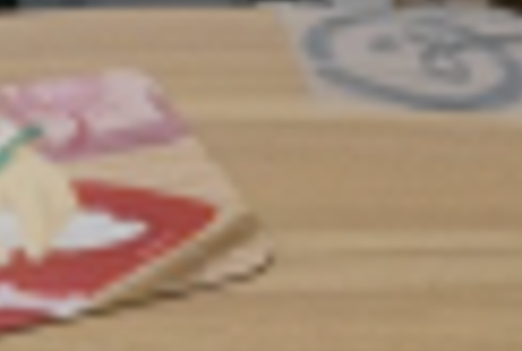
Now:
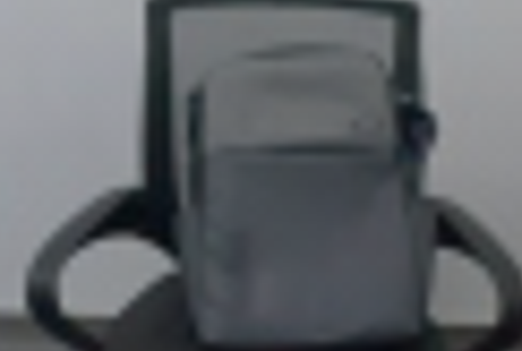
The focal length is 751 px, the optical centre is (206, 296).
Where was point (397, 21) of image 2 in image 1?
out of view
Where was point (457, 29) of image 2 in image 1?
out of view
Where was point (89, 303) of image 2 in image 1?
out of view
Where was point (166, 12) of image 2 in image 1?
out of view
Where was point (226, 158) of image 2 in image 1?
out of view
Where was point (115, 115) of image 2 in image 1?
out of view
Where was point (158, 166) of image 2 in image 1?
out of view
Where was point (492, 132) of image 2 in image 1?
out of view
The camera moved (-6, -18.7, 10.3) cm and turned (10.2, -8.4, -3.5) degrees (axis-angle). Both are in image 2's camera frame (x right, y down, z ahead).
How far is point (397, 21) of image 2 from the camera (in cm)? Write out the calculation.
Match in image 1: out of view, so can't triangulate
Depth by eye ≈ 105.6 cm
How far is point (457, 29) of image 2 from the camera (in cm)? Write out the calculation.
Match in image 1: out of view, so can't triangulate
Depth by eye ≈ 140.2 cm
